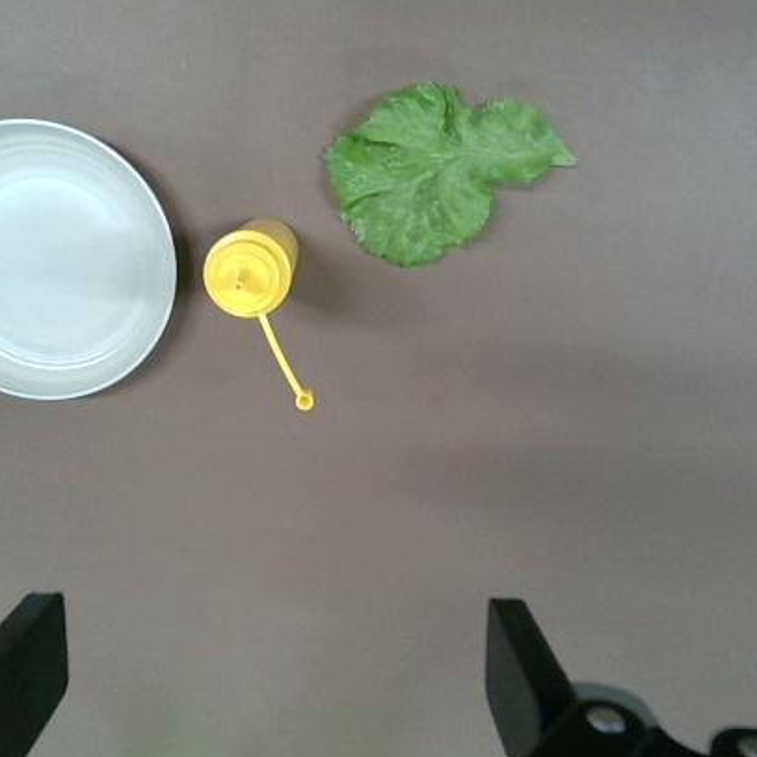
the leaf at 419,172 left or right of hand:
right
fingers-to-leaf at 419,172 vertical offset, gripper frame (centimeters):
14.6 up
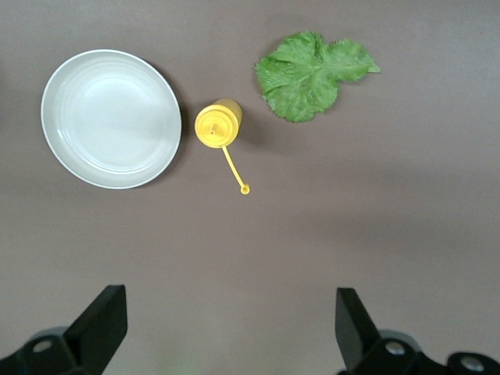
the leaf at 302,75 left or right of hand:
right
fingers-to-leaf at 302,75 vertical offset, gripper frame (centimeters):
14.6 up
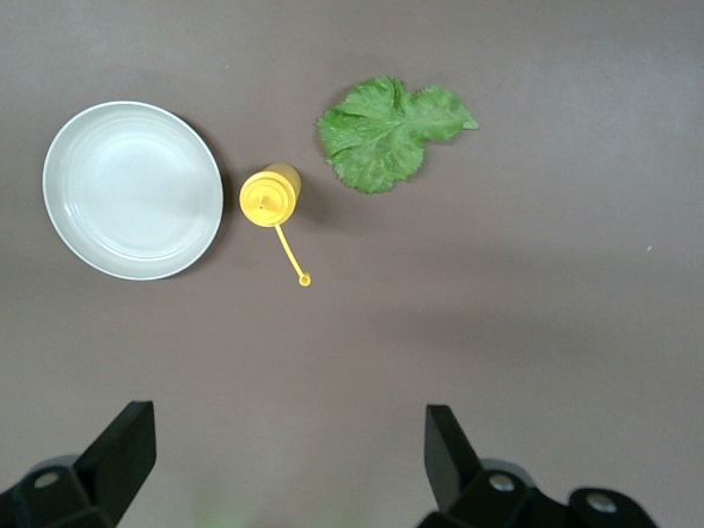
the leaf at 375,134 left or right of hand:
right
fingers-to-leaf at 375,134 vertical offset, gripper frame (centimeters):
14.2 up
